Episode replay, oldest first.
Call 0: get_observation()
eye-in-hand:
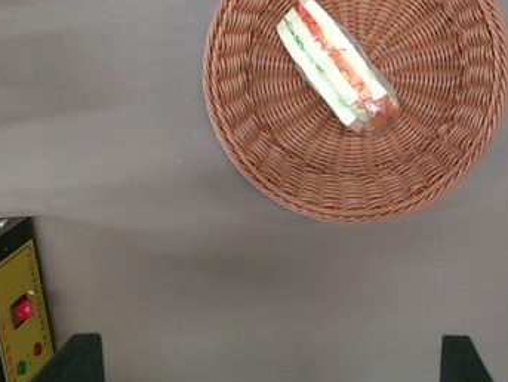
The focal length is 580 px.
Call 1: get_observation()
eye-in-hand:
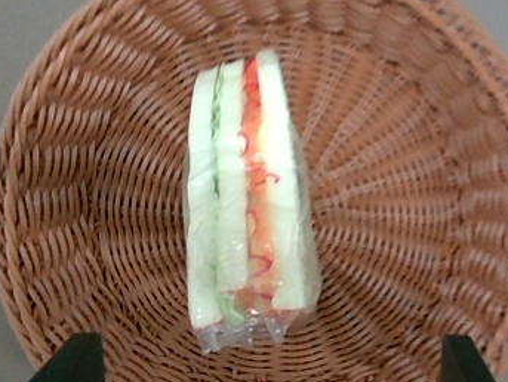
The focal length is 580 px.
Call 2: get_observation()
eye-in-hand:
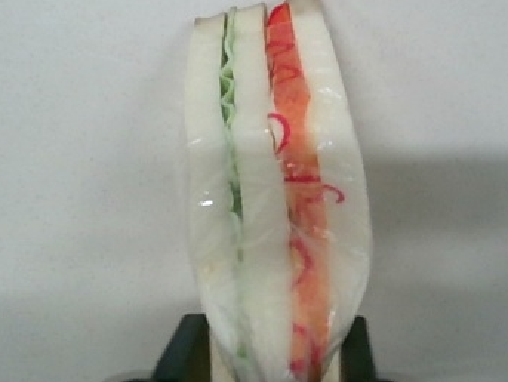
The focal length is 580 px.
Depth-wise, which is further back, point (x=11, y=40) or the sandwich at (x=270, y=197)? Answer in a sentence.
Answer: Of point (x=11, y=40) and the sandwich at (x=270, y=197), the one with the larger depth is point (x=11, y=40).
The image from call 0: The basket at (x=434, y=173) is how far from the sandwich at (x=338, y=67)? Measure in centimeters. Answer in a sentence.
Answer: Taking depth into account, the sandwich at (x=338, y=67) and the basket at (x=434, y=173) are 16.1 cm apart.
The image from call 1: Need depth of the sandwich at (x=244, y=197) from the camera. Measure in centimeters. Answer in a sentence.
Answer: From where the picture was taken, the sandwich at (x=244, y=197) is about 25.1 cm away.
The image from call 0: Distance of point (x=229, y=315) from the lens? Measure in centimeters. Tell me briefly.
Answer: The camera sees point (x=229, y=315) at a depth of 67.9 cm.
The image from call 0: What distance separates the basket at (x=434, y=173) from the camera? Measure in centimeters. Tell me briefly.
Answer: The scene depth at the basket at (x=434, y=173) is 56.5 cm.
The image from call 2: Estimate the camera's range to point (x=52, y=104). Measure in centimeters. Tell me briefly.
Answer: Looking through the camera, point (x=52, y=104) is about 22.1 cm away.
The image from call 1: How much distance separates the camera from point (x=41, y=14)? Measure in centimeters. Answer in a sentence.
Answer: Relative to the camera, point (x=41, y=14) sits at a depth of 34.4 cm.
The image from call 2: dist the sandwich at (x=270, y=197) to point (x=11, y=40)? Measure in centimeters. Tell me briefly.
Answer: The sandwich at (x=270, y=197) and point (x=11, y=40) are 12.6 cm apart.
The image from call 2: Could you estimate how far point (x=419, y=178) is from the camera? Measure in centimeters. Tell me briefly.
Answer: The scene depth at point (x=419, y=178) is 21.4 cm.
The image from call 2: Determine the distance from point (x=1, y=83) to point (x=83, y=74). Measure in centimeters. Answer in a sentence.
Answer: The segment joining point (x=1, y=83) and point (x=83, y=74) has a length of 3.1 cm.
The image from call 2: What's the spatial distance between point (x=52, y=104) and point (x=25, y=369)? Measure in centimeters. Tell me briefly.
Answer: The distance of point (x=52, y=104) from point (x=25, y=369) is about 10.8 cm.
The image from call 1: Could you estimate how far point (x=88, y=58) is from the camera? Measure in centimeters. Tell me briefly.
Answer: The camera's distance to point (x=88, y=58) comes out to 30.2 cm.
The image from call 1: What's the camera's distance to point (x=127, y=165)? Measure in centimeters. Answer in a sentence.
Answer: The estimated depth of point (x=127, y=165) from the camera is 34.2 cm.
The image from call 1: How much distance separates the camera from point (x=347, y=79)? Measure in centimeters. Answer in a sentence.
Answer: The estimated depth of point (x=347, y=79) from the camera is 32.4 cm.
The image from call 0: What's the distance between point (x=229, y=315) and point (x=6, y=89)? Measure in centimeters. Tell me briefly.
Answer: The 3D distance between point (x=229, y=315) and point (x=6, y=89) comes to 34.5 cm.
